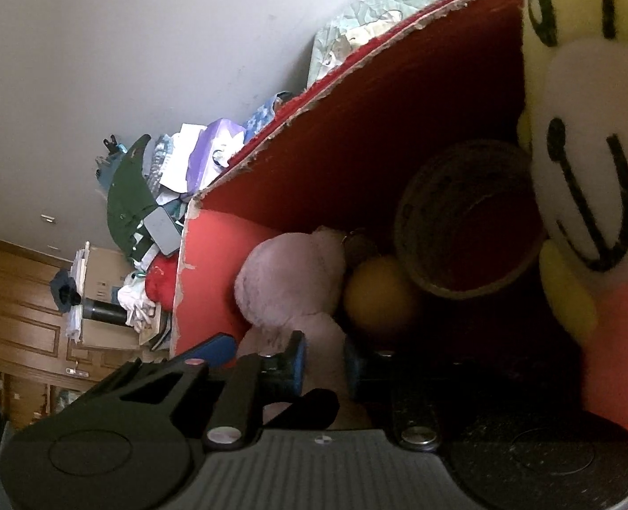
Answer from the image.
Operator: Tell me the distance between the camera and the spot at pixel x=266, y=25.
Robot: 47cm
Operator: please estimate depth for the spot at pixel x=514, y=28
Robot: 8cm
Operator: Does the spot at pixel x=139, y=79 lie farther from the camera than the spot at pixel x=510, y=33? Reply YES or NO.
Robot: YES
Operator: From this vantage point, how far off is the spot at pixel x=337, y=86?
Robot: 13cm
Operator: Estimate the distance from the camera to the spot at pixel x=111, y=51.
Robot: 48cm
Operator: How far does the spot at pixel x=69, y=305 lie from the point of view of this shot?
Robot: 89cm
